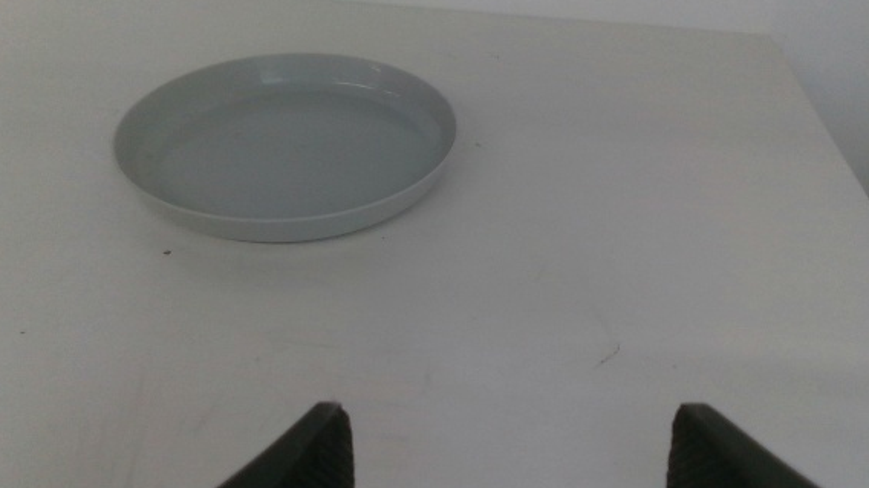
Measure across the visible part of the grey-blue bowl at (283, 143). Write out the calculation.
True span ≈ 18.0 cm
Opposite edges: (113, 148), (450, 148)
Span in the image = 450 - 113 = 337 px
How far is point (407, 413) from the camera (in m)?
0.27
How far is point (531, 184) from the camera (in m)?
0.40
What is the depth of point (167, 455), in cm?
25.4
